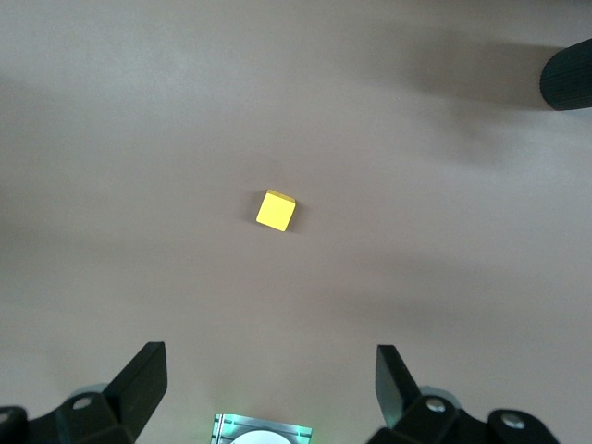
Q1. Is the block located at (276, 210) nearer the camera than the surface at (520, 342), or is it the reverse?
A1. the block located at (276, 210)

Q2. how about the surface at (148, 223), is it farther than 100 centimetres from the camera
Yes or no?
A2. no

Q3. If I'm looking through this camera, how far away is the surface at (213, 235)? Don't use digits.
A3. sixty-three centimetres

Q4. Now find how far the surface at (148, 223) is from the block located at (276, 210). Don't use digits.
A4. twenty-three centimetres

